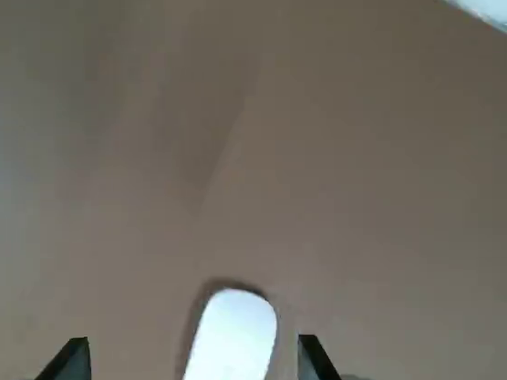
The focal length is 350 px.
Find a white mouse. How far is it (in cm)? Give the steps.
Pixel: (234, 340)
Edges: (192, 348), (266, 369)
Apparent span = √((266 - 192)² + (369 - 348)²) = 77 px
Physical span ≈ 5.9 cm
Depth = focal length · physical span / apparent span = 350 · 5.9 / 77 = 26.8 cm
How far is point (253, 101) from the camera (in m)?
0.262
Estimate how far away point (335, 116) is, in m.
0.264
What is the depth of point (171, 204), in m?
0.265
